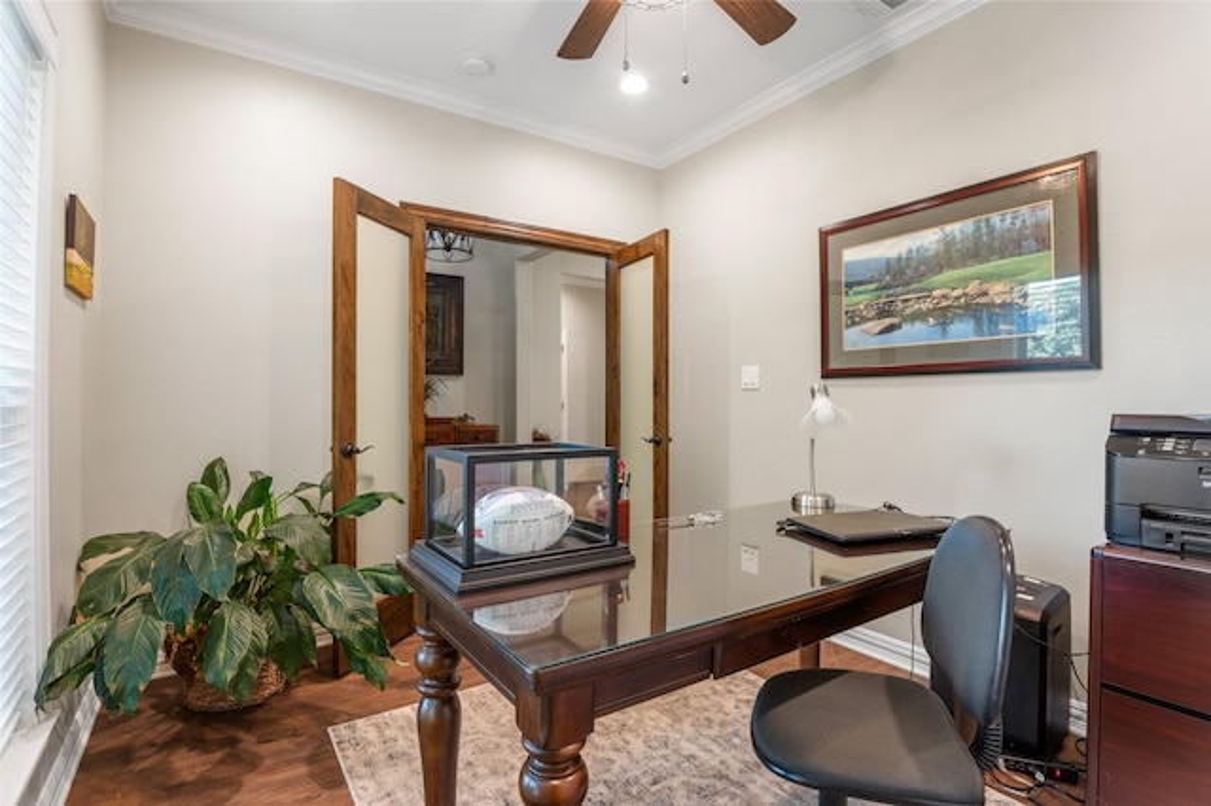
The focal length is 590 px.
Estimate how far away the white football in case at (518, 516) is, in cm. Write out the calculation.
Edges: (474, 520), (574, 520)
Real span ≈ 20.2 cm
Span in pixels = 574 - 474 = 100 px
Distance = focal length * real span / span in pixels = 590 * 20.2 / 100 = 119.2 cm
